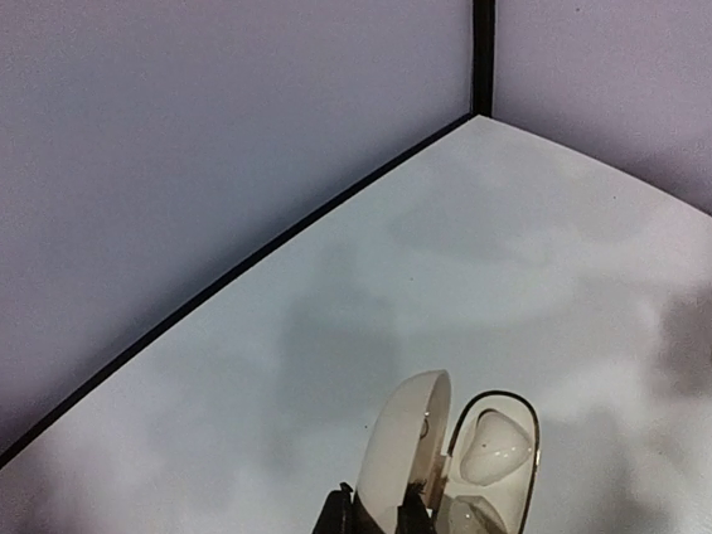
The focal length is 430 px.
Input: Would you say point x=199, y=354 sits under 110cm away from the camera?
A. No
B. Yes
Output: B
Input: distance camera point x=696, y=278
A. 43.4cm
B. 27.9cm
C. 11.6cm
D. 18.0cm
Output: A
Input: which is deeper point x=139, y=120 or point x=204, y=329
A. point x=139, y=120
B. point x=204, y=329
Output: B
